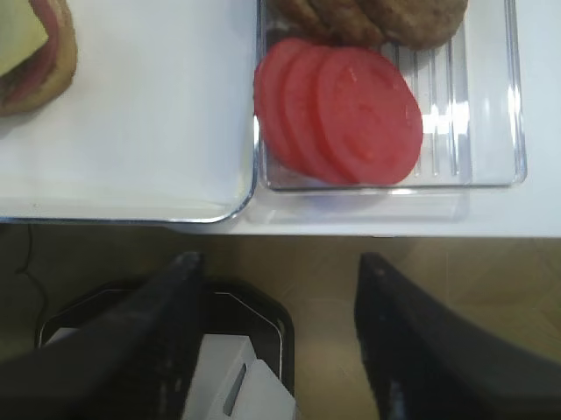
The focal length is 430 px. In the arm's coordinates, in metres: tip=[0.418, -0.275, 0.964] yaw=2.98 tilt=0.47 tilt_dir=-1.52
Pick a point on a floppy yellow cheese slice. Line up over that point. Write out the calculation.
Floppy yellow cheese slice: pixel (22, 31)
Spot straight below the gripper: (304, 256)
Offset right in the picture ≈ -0.152 m
Offset up in the picture ≈ 0.123 m
Picture right, in the arm's axes = (cos(yaw), sin(yaw)) = (cos(2.98), sin(2.98)) = (-0.987, 0.161)
Picture up, in the arm's axes = (-sin(yaw), cos(yaw)) = (-0.161, -0.987)
Move = offset right × picture right + offset up × picture up = -0.152 × (-0.987, 0.161) + 0.123 × (-0.161, -0.987) = (0.130, -0.146) m
Goal = tip + move = (0.418, -0.275) + (0.130, -0.146) = (0.548, -0.421) m
Length of the move = √(0.130² + (-0.146)²) = 0.195 m
Lined up already (within 0.02 m)? 0.195 ≥ 0.02, so no
